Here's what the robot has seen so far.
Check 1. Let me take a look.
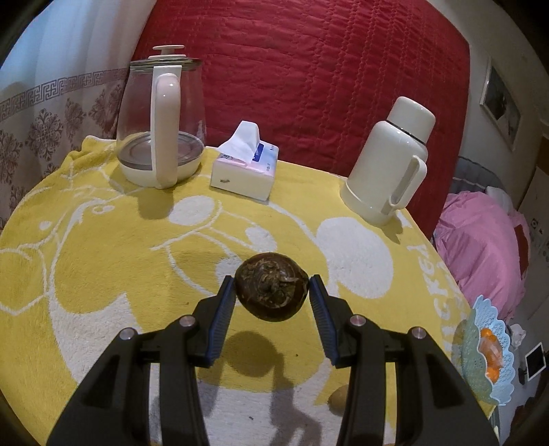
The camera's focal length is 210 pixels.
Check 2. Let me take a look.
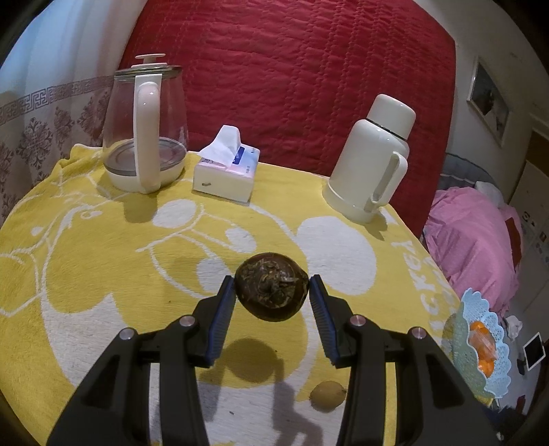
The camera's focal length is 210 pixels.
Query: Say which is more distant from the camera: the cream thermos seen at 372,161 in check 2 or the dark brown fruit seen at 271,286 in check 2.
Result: the cream thermos
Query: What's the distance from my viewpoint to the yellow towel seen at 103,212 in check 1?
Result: 20.3cm
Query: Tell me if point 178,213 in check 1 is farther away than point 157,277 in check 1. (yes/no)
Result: yes
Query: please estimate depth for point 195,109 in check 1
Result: 26.7cm
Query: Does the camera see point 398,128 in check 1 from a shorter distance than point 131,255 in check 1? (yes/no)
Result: no
